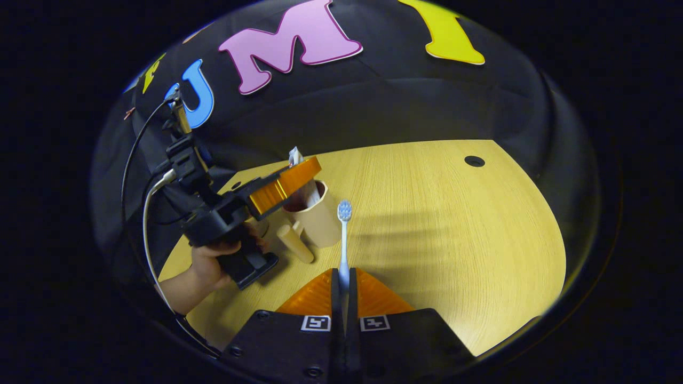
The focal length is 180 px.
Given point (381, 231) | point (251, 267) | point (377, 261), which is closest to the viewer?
point (251, 267)

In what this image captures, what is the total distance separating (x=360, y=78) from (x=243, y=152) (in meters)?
0.522

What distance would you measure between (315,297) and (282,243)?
23.8 cm

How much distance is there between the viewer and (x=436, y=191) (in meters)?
0.287

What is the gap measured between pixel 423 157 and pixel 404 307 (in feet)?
1.288

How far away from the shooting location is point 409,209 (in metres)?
0.278

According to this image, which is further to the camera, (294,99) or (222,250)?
(294,99)

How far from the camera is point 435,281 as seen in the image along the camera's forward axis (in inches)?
6.66

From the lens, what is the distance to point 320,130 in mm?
456

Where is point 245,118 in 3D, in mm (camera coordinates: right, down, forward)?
(-298, -278, 421)

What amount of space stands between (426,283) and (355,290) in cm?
13.4

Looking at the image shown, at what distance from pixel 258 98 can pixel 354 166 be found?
0.352 meters

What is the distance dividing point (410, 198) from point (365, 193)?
0.303 ft

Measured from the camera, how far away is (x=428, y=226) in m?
0.239

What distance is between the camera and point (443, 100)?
29.6 cm

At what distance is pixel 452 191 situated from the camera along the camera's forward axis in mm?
274

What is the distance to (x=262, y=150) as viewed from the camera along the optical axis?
0.556m

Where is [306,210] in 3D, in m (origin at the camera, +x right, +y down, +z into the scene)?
(-0.045, 0.021, 0.216)

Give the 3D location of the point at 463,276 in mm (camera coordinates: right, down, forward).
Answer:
(159, 117, 158)

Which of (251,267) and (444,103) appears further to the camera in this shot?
(444,103)

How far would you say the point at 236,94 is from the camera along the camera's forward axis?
0.341m

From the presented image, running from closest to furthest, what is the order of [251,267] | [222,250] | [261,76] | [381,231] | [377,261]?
[222,250]
[251,267]
[377,261]
[381,231]
[261,76]

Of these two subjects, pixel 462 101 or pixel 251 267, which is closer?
pixel 251 267
